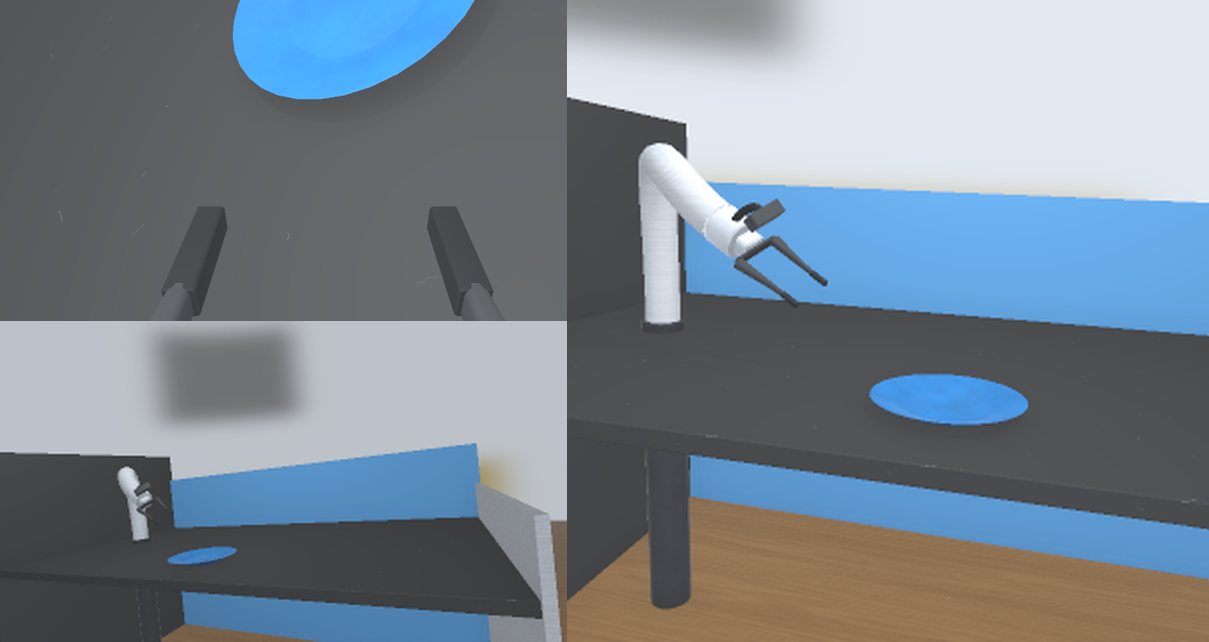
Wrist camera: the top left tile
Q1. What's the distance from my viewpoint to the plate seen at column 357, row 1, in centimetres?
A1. 35.4 cm

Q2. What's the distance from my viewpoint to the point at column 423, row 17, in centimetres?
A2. 30.5 cm

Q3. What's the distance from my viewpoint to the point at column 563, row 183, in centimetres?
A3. 22.0 cm

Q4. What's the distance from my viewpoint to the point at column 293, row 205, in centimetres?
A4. 30.6 cm

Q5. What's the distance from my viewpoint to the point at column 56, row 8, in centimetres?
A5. 67.6 cm

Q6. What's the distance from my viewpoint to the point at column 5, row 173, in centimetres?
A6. 53.6 cm

